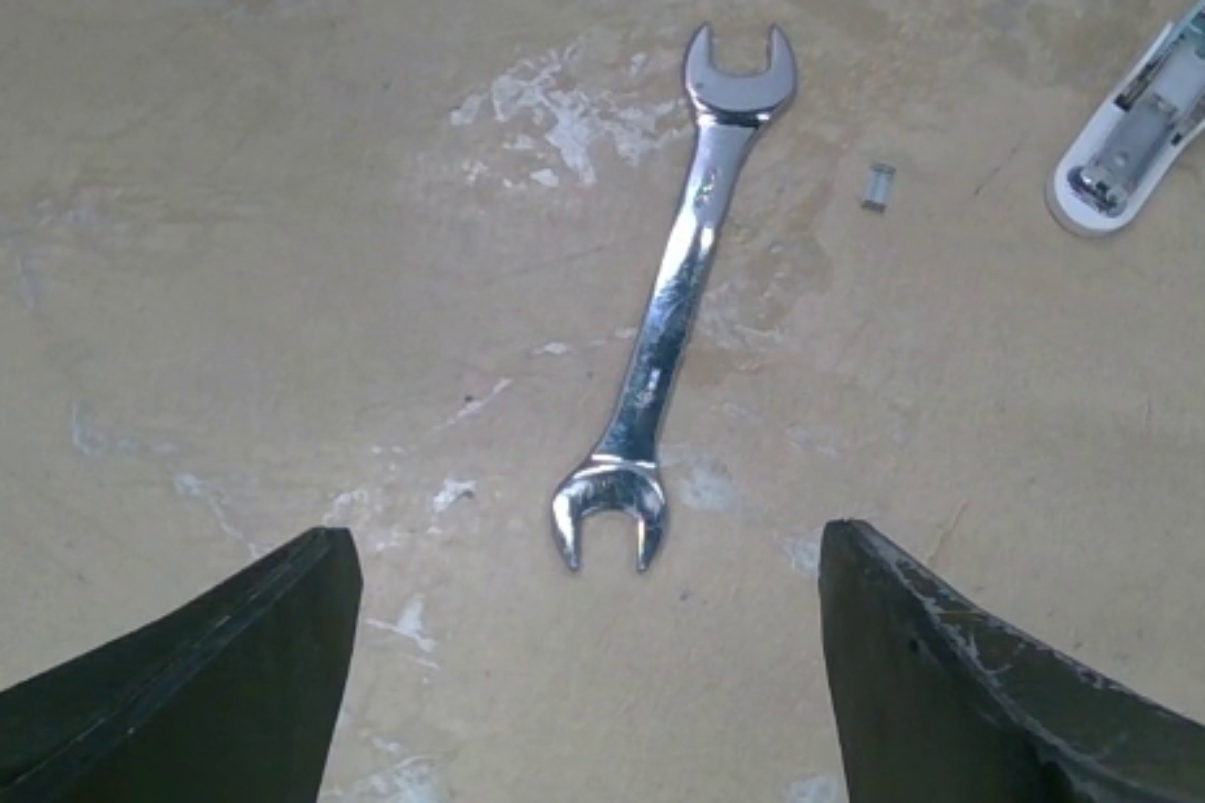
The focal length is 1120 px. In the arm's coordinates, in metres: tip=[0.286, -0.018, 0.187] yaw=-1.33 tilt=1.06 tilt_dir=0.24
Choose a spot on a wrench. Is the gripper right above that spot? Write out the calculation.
Wrench: at (611, 482)
Spot straight below the gripper: (608, 582)
Offset right in the image ≈ 0.000 m
Offset up in the image ≈ 0.028 m
Image right, in the arm's axes = (cos(yaw), sin(yaw)) = (cos(-1.33), sin(-1.33)) = (0.238, -0.971)
Image up, in the arm's axes = (-sin(yaw), cos(yaw)) = (0.971, 0.238)
Move = offset right × image right + offset up × image up = 0.000 × (0.238, -0.971) + 0.028 × (0.971, 0.238) = (0.027, 0.007) m
Target = tip + move = (0.286, -0.018) + (0.027, 0.007) = (0.313, -0.011) m
Distance to move = √(0.027² + 0.007²) = 0.028 m
Lined up (within 0.02 m)? 0.028 ≥ 0.02, so no
